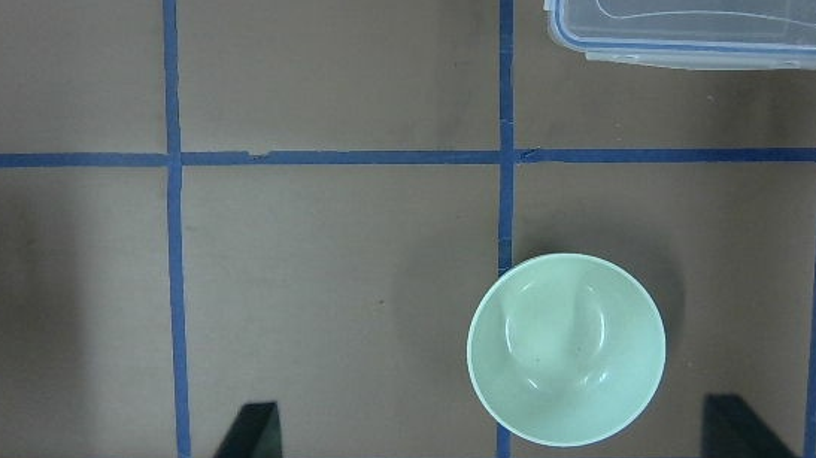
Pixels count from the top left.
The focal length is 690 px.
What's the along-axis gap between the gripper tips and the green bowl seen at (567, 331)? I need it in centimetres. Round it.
About 35 cm.
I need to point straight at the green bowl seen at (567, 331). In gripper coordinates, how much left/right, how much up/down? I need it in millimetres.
Right: 86 mm; down: 108 mm.
